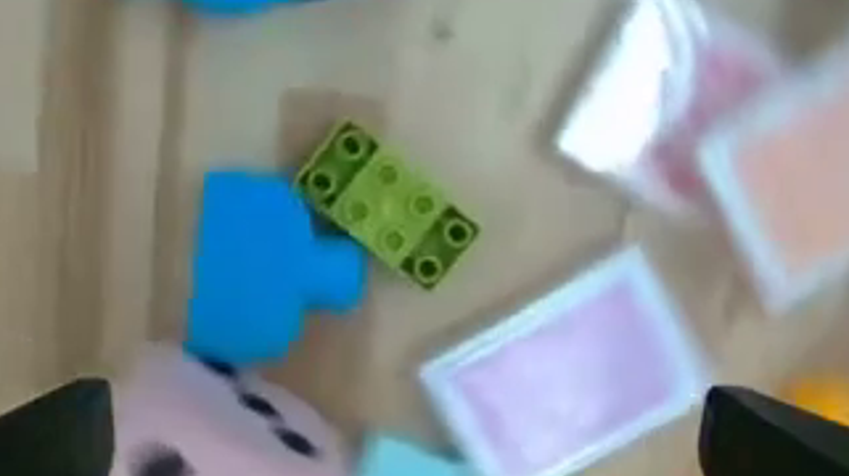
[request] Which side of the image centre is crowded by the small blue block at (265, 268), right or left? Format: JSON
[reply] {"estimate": "left"}
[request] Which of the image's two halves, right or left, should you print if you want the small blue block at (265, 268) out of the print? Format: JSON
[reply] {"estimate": "right"}
